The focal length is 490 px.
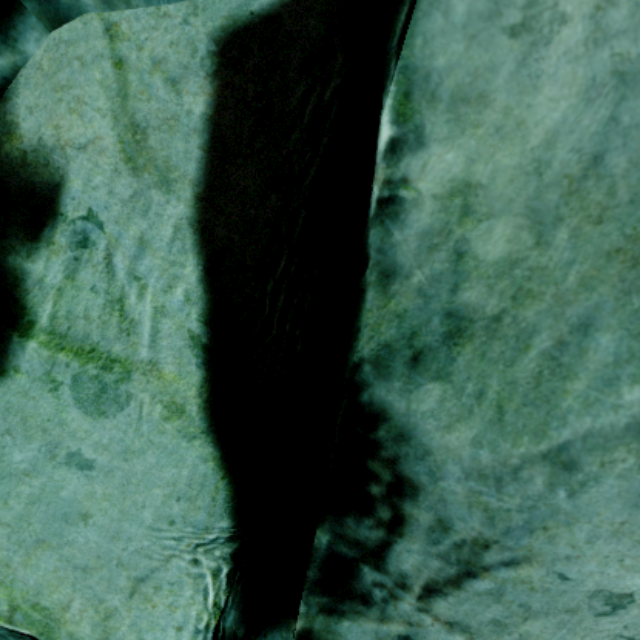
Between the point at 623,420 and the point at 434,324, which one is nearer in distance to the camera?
the point at 623,420

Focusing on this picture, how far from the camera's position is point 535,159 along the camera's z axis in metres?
0.83

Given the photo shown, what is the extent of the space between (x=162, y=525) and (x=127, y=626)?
12.4 inches

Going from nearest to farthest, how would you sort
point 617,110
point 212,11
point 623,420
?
point 623,420 → point 617,110 → point 212,11

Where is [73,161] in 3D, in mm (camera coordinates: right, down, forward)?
(-617, -389, 1323)

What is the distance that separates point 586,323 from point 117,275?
3.58ft

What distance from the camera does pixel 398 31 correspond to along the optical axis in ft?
2.85

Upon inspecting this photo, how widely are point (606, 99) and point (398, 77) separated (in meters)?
0.33

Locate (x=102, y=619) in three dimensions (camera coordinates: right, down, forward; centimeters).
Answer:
(-59, 82, 130)

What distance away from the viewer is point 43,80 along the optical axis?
1325 millimetres

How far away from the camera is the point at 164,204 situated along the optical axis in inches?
51.5

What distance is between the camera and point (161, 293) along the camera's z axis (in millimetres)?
1307

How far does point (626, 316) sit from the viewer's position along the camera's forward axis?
0.76 meters

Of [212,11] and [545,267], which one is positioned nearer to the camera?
[545,267]

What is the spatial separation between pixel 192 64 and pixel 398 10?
0.62 m

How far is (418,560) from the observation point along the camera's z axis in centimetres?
91

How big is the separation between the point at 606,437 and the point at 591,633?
0.43 m

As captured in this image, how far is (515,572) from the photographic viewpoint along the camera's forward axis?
2.77 ft

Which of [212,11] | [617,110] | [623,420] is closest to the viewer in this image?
[623,420]

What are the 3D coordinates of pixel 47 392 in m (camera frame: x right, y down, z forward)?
(-0.70, 0.20, 1.30)

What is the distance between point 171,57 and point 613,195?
42.0 inches

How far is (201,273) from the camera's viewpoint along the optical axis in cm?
131

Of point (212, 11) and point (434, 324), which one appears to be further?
point (212, 11)
